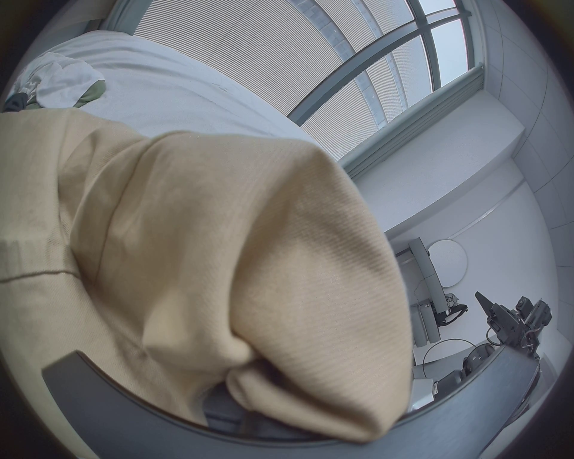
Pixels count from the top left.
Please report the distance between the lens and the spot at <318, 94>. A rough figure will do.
96 cm
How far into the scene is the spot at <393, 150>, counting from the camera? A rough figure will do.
145 cm
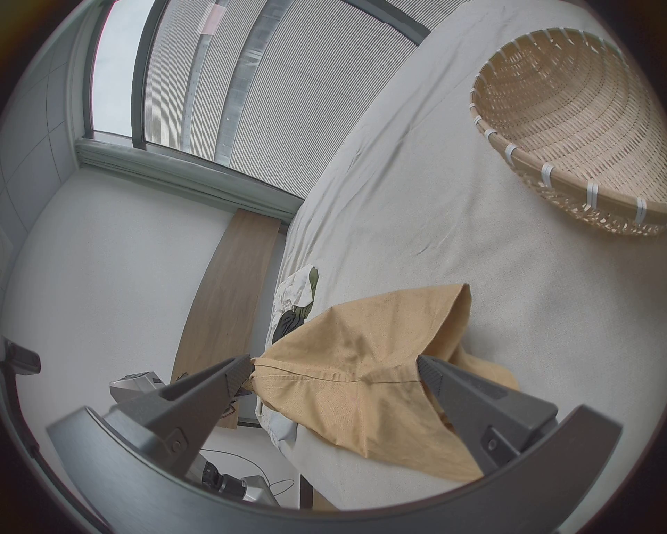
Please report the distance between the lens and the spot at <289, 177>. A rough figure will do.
128 cm
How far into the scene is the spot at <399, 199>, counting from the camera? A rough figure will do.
33 cm
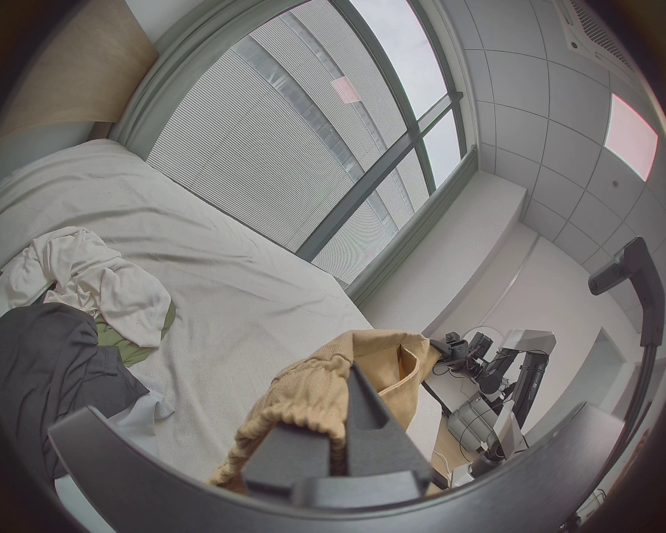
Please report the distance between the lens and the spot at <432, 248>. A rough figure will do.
201 cm
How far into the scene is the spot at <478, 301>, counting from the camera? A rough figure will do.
201 cm
